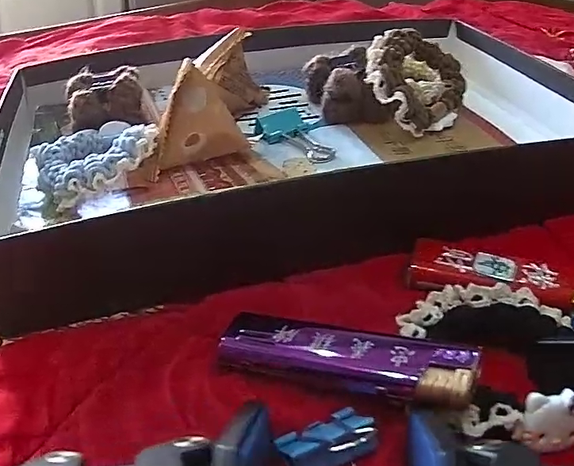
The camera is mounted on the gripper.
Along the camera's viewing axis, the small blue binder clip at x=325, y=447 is one hundred fifty-two millimetres out.
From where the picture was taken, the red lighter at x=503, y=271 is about two hundred nine millimetres away.
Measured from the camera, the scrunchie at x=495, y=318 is one hundred eighty-four millimetres away.
